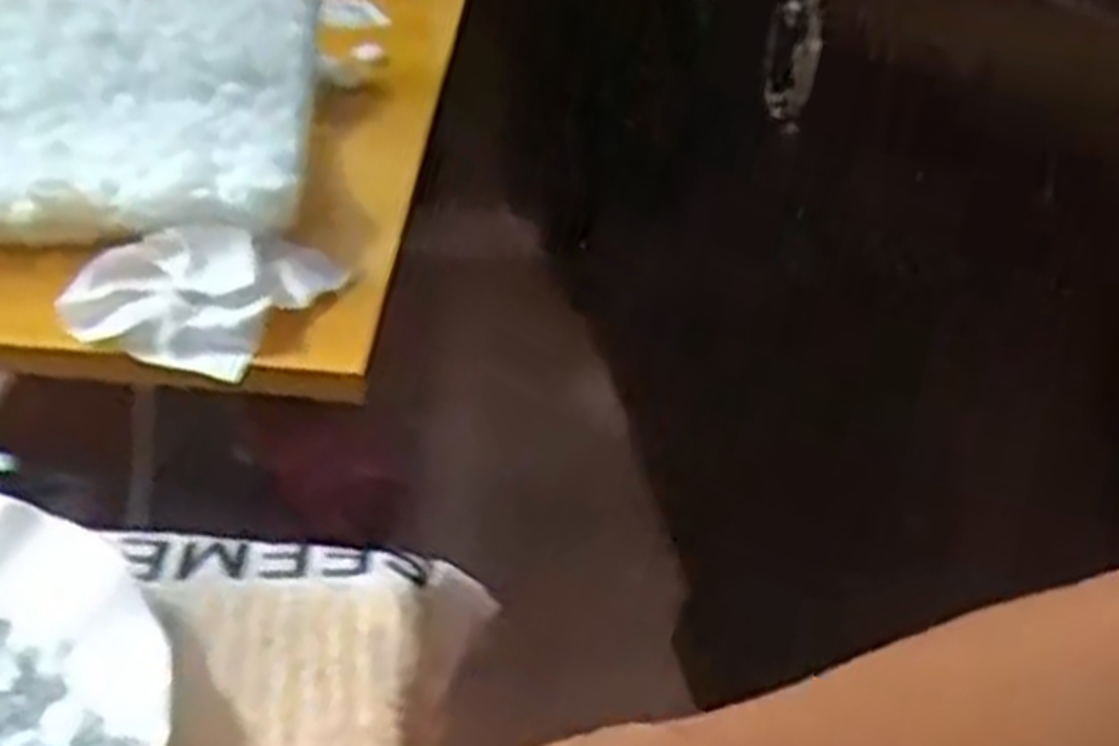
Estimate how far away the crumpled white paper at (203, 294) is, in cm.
57.2
